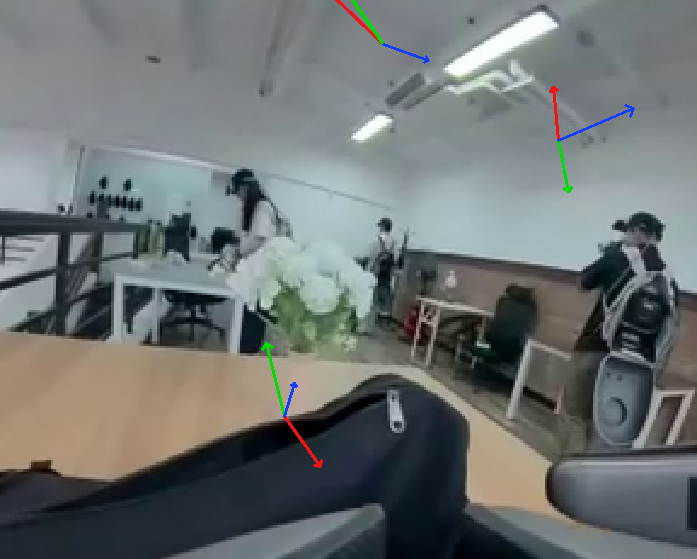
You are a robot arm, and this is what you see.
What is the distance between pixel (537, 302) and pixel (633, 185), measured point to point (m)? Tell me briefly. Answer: My estimate is 1.45 metres.
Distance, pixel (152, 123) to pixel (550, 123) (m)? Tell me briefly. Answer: roughly 5.43 metres
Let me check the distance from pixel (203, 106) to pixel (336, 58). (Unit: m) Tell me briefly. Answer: About 2.39 metres, straight-line.
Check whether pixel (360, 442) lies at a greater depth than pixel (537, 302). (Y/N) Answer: N.
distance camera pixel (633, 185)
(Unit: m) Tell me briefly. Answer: The camera is 2.38 metres from pixel (633, 185).
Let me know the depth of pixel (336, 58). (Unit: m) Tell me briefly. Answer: It's about 4.07 metres away.
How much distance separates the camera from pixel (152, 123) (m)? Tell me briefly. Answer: Estimated at 5.10 metres.
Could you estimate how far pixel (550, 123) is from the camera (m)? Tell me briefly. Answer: 2.85 metres, roughly.
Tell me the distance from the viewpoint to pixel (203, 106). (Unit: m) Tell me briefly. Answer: The depth is 5.25 metres.
